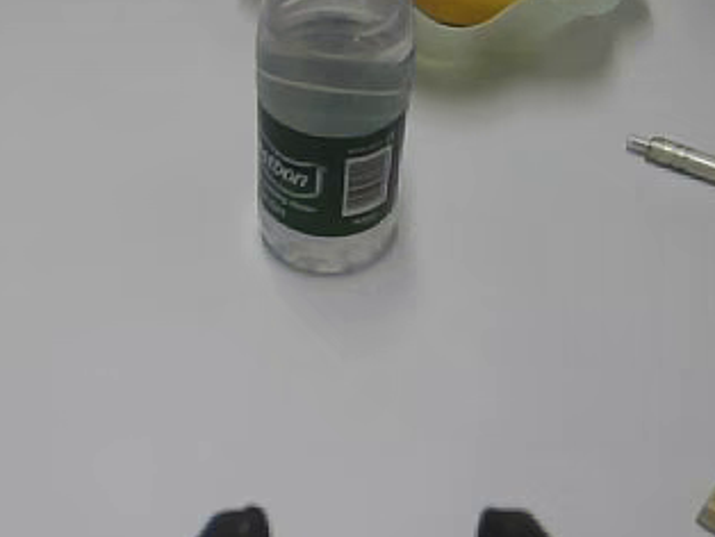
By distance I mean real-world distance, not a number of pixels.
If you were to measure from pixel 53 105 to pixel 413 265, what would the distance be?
193mm

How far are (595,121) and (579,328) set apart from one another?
13.5cm

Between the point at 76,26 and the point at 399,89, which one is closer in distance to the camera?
the point at 399,89

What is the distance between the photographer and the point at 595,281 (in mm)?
477

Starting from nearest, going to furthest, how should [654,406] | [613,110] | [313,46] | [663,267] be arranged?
[313,46]
[654,406]
[663,267]
[613,110]

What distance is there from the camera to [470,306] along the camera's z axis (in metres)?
0.464

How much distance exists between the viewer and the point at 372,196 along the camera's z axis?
0.439m

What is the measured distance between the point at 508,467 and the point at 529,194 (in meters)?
0.149

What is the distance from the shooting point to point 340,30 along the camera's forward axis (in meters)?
0.388

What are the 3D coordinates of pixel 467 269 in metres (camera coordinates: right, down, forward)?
(0.047, 0.000, 0.478)

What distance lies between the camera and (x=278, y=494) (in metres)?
0.396

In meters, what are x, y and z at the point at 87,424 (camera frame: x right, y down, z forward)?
(-0.100, 0.058, 0.412)

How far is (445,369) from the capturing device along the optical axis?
44.0 centimetres

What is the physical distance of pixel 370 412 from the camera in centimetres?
42.3

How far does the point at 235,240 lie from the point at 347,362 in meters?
0.081

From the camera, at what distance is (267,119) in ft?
1.369

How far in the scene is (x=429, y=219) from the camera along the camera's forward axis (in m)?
0.496

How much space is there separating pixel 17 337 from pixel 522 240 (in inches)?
8.52

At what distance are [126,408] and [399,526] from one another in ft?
0.366

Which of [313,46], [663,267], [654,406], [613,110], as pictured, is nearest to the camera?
[313,46]

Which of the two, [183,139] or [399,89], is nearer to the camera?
[399,89]

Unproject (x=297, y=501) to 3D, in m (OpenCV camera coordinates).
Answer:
(-0.021, 0.083, 0.395)

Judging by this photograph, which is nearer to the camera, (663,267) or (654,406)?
(654,406)
